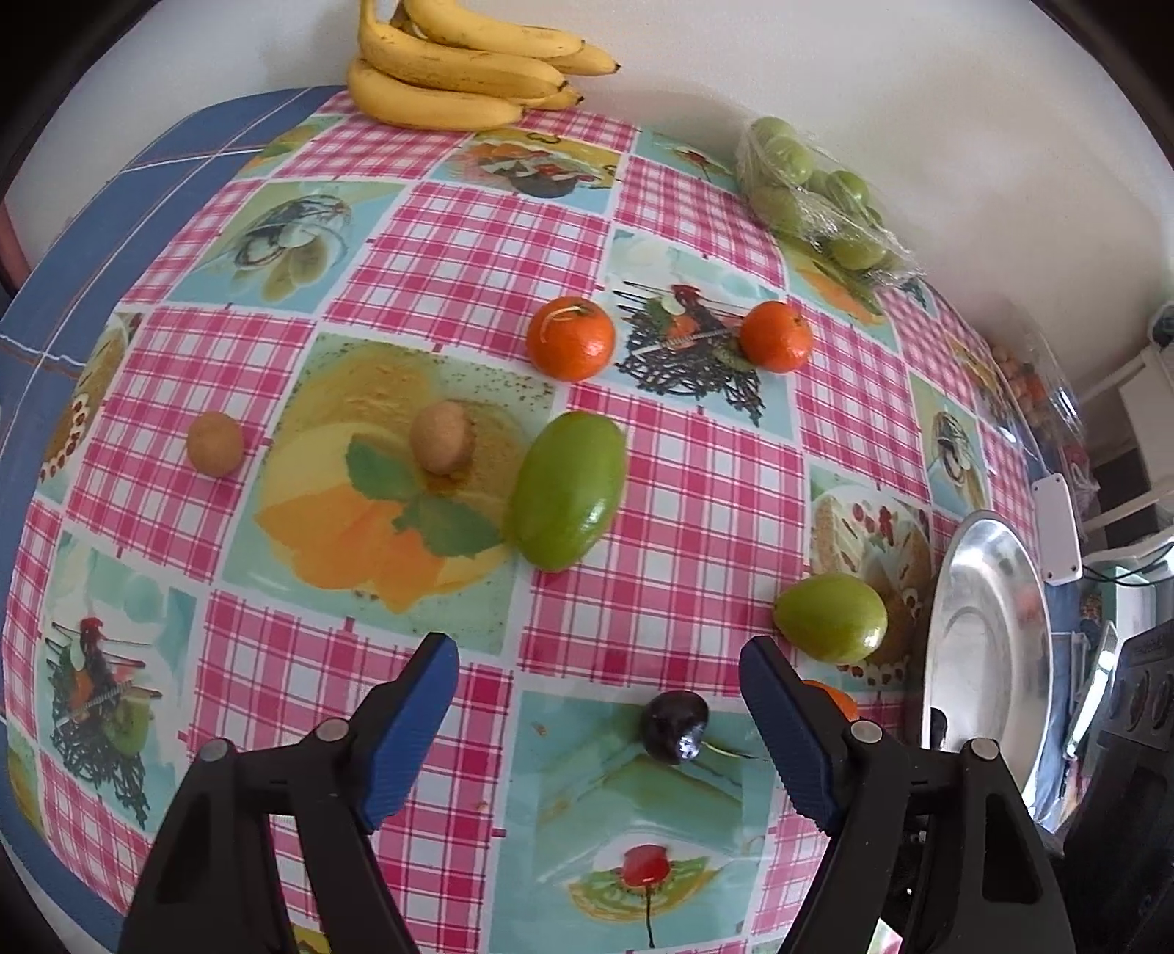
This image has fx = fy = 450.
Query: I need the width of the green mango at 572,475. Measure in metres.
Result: about 0.035 m
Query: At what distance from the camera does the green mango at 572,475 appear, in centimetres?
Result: about 14.5 cm
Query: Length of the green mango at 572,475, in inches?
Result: about 2.2 in
